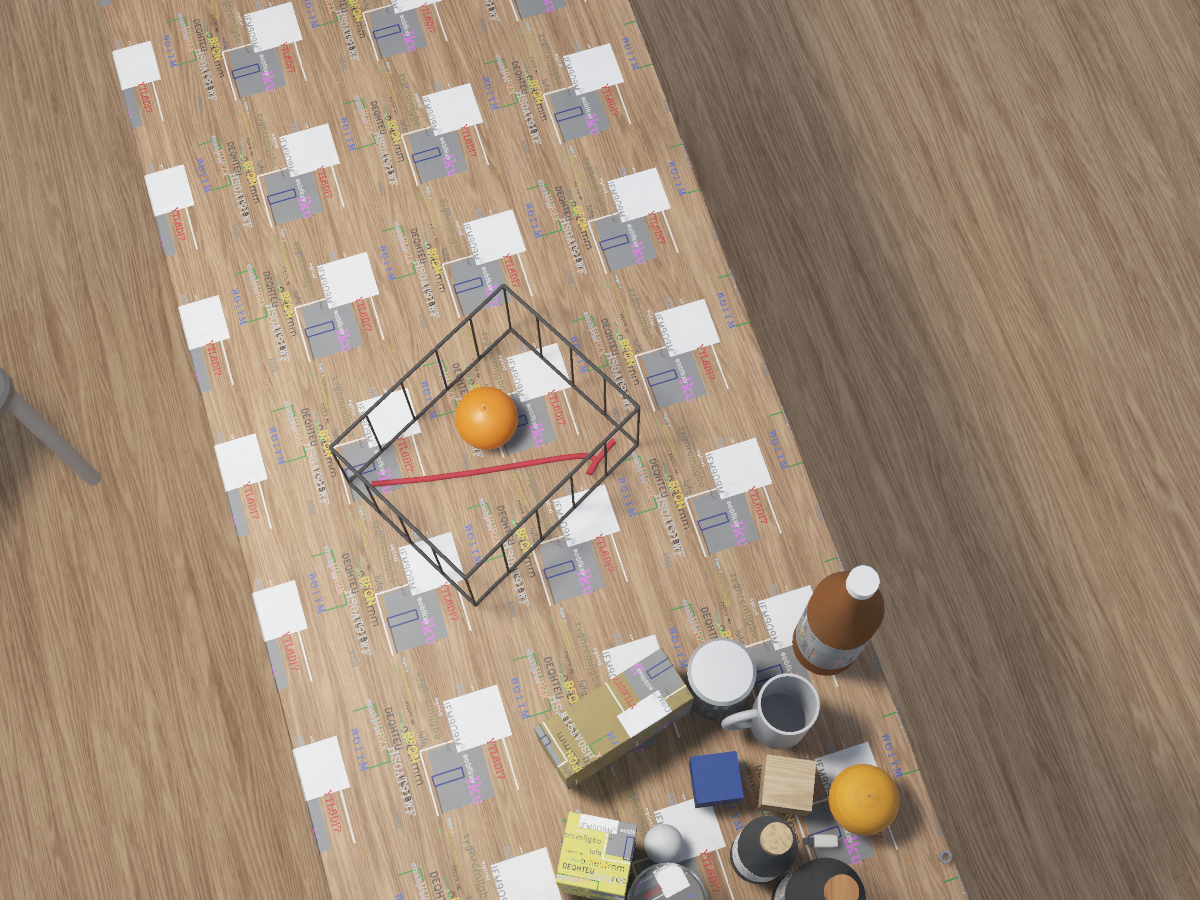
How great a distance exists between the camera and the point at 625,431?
6.314ft

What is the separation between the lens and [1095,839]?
8.563 feet

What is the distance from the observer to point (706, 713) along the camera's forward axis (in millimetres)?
1784

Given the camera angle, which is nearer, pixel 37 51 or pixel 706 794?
pixel 706 794

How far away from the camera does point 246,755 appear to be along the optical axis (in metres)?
2.665

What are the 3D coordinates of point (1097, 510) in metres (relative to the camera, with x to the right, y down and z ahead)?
(0.854, 0.104, 2.781)

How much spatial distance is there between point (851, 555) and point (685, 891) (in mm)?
1218

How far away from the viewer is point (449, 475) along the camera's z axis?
1908 mm

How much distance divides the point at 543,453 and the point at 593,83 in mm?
502

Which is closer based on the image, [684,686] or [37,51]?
[684,686]

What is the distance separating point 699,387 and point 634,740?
0.442 m

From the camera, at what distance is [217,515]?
9.164ft

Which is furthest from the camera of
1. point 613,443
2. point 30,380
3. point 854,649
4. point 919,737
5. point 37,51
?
point 37,51

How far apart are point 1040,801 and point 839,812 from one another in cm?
101.9

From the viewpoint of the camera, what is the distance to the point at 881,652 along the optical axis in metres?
2.708

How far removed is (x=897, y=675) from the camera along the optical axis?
269.6 cm

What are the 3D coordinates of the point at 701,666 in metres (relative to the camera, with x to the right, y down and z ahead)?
(0.108, 0.231, 1.730)
